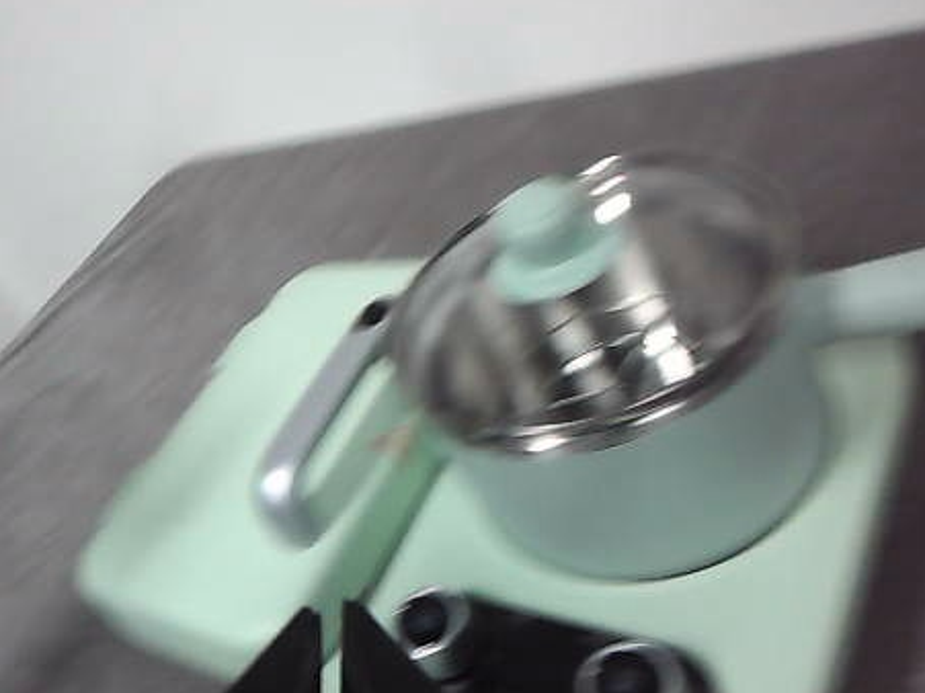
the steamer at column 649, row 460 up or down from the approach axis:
Down
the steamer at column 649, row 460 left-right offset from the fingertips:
Right by 0.110 meters
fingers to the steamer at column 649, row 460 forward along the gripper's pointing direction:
0.185 meters
